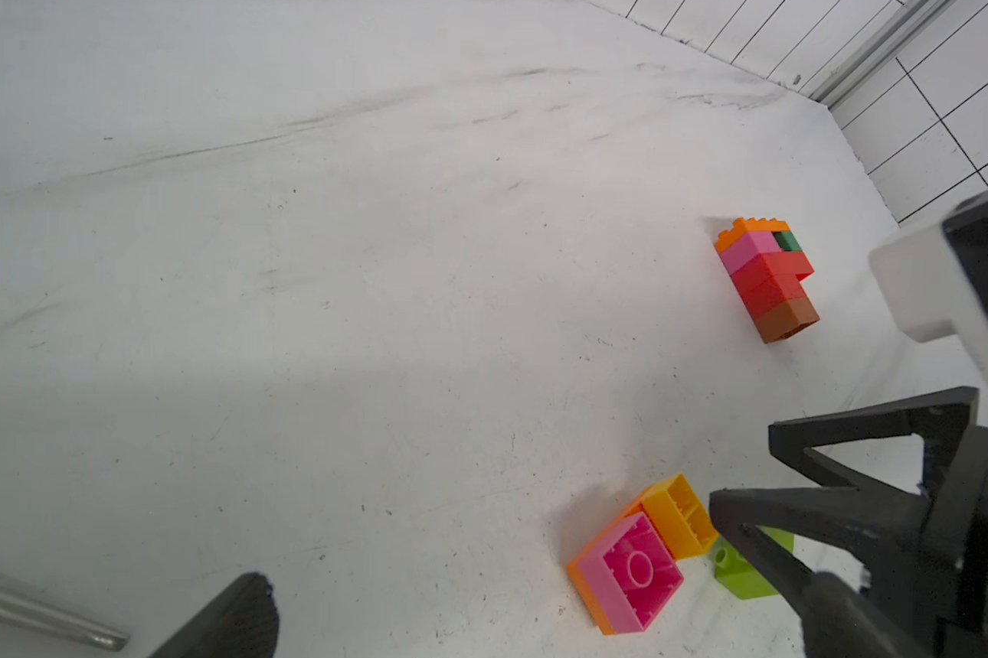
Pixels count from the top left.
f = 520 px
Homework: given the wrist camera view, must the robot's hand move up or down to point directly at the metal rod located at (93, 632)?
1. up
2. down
2. down
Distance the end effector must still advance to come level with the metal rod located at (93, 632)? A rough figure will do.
3 cm.
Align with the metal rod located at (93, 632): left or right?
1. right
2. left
2. left
